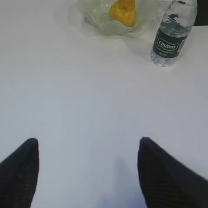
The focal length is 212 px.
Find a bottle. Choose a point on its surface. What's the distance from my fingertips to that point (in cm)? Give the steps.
Where the fingertips would meet: at (88, 153), depth ≈ 12.0 cm
Bottle: at (172, 34), depth ≈ 42.3 cm
Ahead = object depth - fingertip depth = 42.3 - 12.0 = 30.3 cm
Right of the fingertips ≈ 17.1 cm
Down from the fingertips ≈ -15.5 cm
Total distance = sqrt(ahead^2 + right^2 + down^2) = sqrt(30.3^2 + 17.1^2 + (-15.5)^2) = 38.1 cm
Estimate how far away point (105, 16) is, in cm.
60.6
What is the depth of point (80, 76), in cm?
46.3
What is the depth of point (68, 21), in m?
0.591
